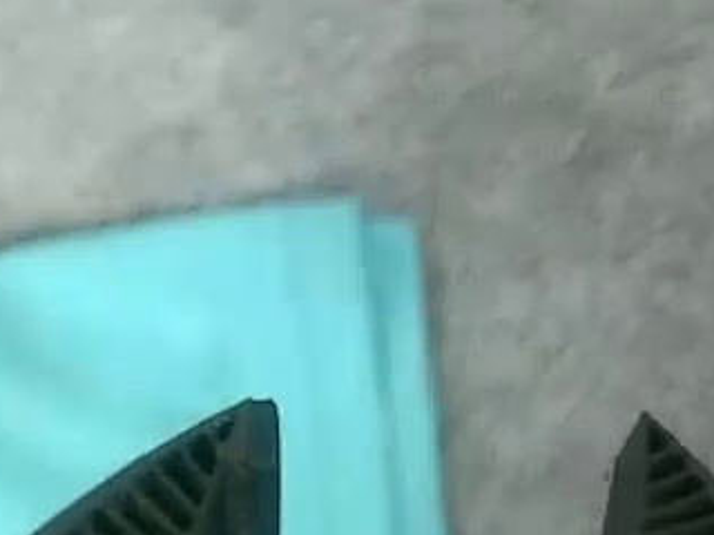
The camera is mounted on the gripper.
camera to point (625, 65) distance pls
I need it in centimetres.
18.0 centimetres.
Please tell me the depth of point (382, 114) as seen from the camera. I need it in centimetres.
17.9 centimetres.
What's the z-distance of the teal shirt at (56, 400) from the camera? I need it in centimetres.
18.1 centimetres.
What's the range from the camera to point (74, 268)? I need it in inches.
7.1 inches.
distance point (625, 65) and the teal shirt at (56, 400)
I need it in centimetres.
11.8 centimetres.
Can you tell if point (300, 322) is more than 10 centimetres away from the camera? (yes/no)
Yes.
